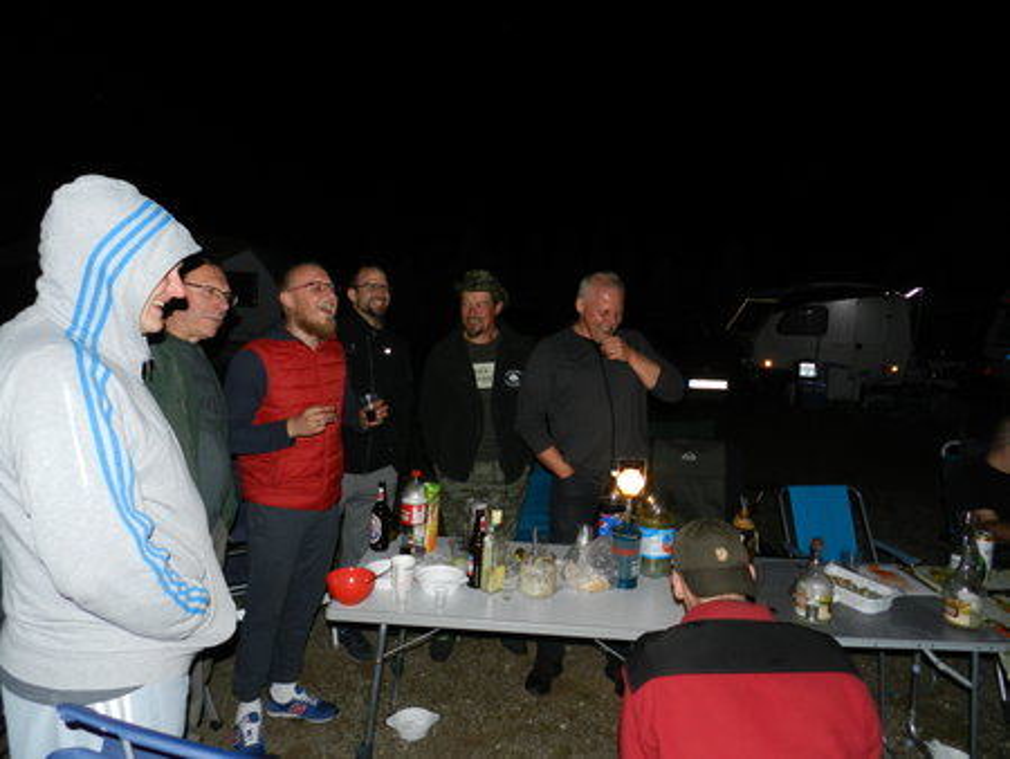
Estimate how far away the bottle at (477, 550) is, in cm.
228.4
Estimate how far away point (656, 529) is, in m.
2.369
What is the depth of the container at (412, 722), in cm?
264.6
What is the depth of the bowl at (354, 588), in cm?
216.4
